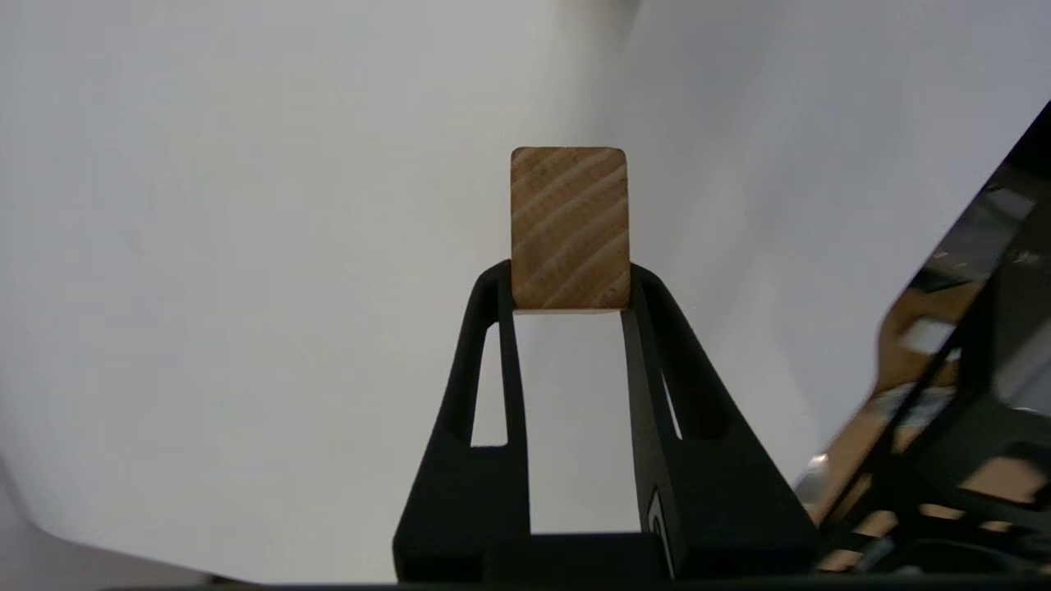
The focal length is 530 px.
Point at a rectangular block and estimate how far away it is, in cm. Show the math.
Location: (571, 257)
Edge pixels: (569, 148), (571, 309)
Size in pixels = √((571 - 569)² + (309 - 148)²) = 161 px
Actual size ≈ 3.2 cm
Depth = focal length × actual size / size in pixels = 530 × 3.2 / 161 = 10.5 cm
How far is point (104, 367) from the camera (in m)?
0.370
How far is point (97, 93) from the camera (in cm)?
26.0
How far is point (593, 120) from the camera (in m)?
0.242
